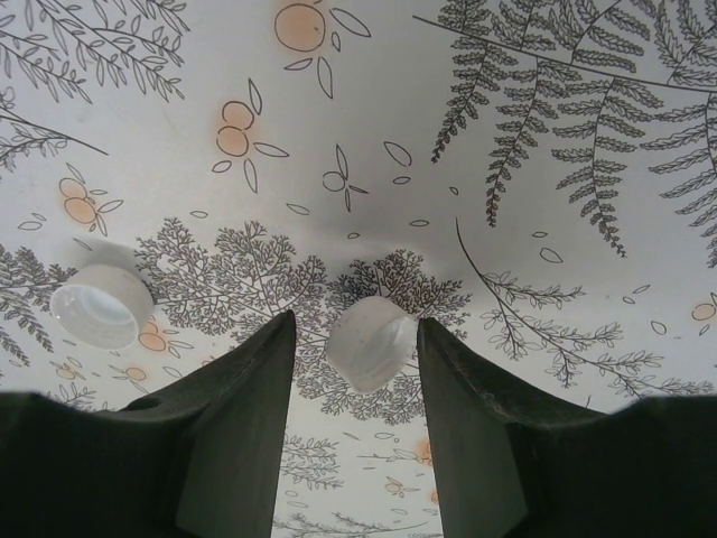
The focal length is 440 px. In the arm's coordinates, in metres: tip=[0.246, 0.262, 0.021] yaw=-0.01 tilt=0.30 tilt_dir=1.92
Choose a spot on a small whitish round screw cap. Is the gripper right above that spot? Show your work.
Small whitish round screw cap: at (371, 345)
Where the gripper would land: (355, 323)
Offset right in the image ≈ 0.006 m
Offset up in the image ≈ 0.000 m
Image right, in the arm's axes = (cos(yaw), sin(yaw)) = (cos(-0.01), sin(-0.01)) = (1.000, -0.010)
Image up, in the arm's axes = (-sin(yaw), cos(yaw)) = (0.010, 1.000)
Move = offset right * image right + offset up * image up = 0.006 * (1.000, -0.010) + 0.000 * (0.010, 1.000) = (0.006, 0.000) m
Target = tip + move = (0.246, 0.262) + (0.006, 0.000) = (0.252, 0.262) m
Distance to move = sqrt(0.006^2 + 0.000^2) = 0.006 m
Lined up (within 0.02 m)? 0.006 < 0.02, so yes
